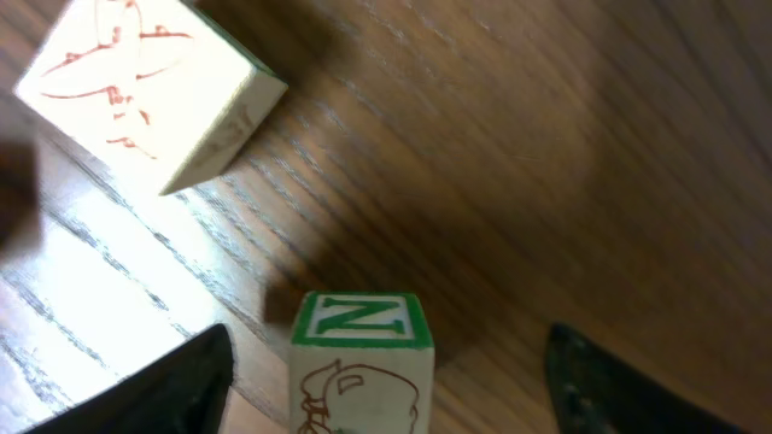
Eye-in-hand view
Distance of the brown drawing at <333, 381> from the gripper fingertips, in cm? 2.1
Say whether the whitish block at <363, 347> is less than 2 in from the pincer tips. Yes.
